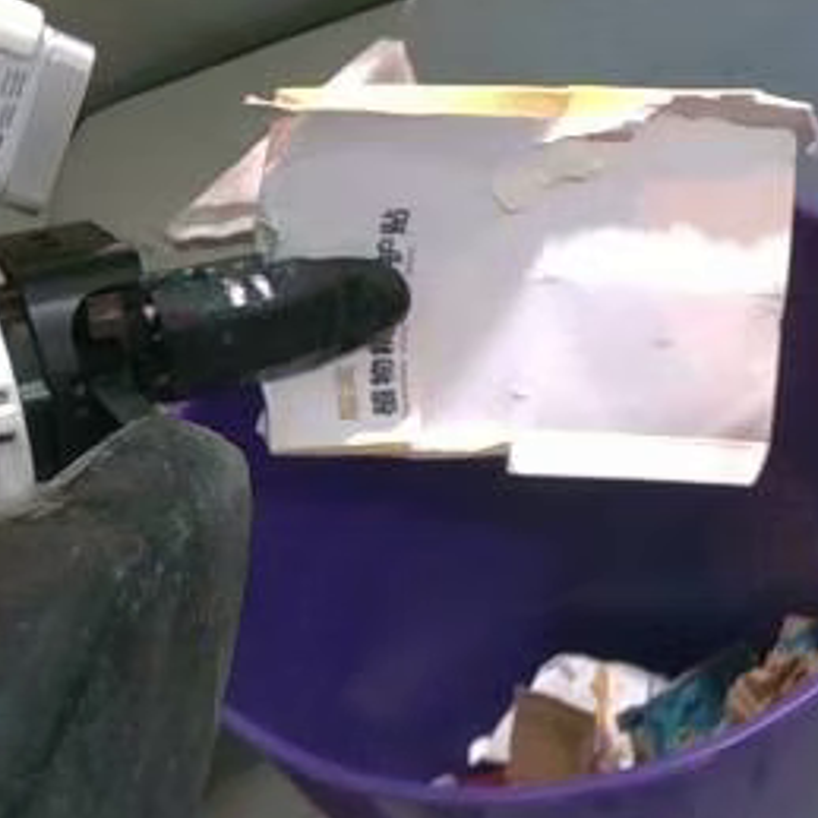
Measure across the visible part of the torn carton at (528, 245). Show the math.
Physical size ~ 11.2 cm
Edge pixels: (513, 471), (540, 90)
Size in the image = sqrt((540 - 513)**2 + (471 - 90)**2) = 382 px
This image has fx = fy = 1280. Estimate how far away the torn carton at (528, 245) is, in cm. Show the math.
Depth = focal length * physical size / size in the image = 1280 * 11.2 / 382 = 37.5 cm
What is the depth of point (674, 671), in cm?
66.7
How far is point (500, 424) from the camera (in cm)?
38.3
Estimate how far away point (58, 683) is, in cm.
6.5
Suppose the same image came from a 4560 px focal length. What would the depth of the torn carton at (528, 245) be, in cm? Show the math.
Depth = focal length * physical size / size in the image = 4560 * 11.2 / 382 = 133.7 cm
